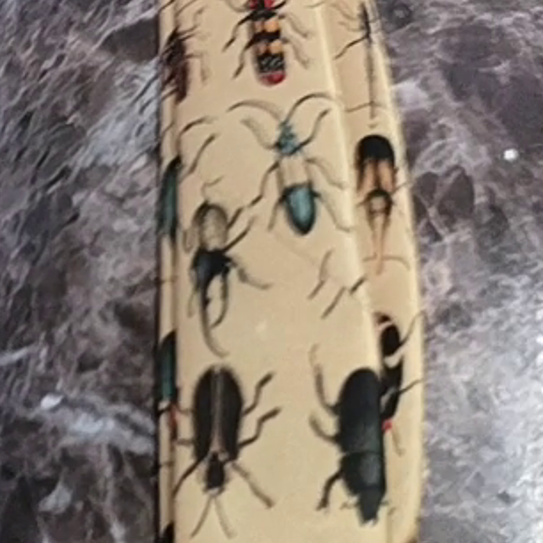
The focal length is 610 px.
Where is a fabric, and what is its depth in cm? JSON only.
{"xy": [290, 323], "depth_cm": 10.7}
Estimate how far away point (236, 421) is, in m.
0.10
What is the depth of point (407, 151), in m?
0.13
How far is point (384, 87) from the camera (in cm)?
13.4
